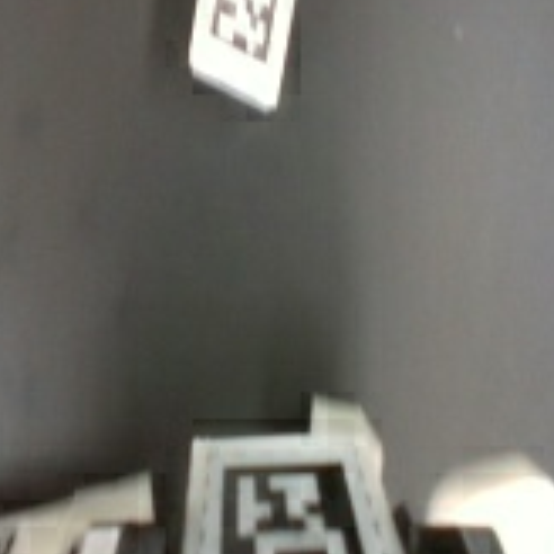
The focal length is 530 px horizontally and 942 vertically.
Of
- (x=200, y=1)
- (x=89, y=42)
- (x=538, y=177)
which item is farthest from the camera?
(x=538, y=177)

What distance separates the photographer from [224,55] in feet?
0.589

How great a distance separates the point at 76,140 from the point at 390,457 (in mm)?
149

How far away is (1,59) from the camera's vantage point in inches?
7.80

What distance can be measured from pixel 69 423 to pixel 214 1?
0.112m

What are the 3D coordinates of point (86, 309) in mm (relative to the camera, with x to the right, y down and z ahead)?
(-76, 7, 210)

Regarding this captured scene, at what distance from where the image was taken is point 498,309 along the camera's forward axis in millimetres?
233

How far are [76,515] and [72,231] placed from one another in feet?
0.207

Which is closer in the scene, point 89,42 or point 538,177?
point 89,42

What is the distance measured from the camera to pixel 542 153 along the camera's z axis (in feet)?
0.754

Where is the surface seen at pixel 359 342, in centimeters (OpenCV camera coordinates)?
(3.5, 1.6, 22.6)

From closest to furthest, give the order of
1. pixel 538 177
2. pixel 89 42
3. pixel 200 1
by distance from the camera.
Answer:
pixel 200 1, pixel 89 42, pixel 538 177

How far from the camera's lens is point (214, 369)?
8.62 inches

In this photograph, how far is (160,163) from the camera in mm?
209

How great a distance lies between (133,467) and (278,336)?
0.067 meters

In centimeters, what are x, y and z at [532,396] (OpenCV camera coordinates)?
(11.1, 2.9, 23.8)

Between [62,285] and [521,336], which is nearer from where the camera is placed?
[62,285]

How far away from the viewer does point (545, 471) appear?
0.793ft

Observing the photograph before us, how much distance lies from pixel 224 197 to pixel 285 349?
4.4 cm

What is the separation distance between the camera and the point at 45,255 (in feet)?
0.677

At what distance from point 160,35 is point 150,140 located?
2.3 centimetres

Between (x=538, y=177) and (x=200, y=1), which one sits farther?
(x=538, y=177)

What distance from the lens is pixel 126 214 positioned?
8.23 inches
